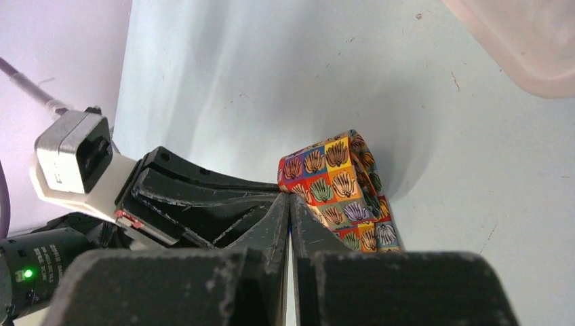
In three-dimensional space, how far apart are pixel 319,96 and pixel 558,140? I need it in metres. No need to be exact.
About 0.18 metres

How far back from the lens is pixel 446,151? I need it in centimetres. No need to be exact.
About 21 centimetres

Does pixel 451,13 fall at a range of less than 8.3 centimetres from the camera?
No

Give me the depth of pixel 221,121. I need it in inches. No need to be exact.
About 15 inches

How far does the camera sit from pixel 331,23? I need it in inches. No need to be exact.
About 11 inches

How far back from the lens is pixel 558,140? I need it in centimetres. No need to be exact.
About 17 centimetres

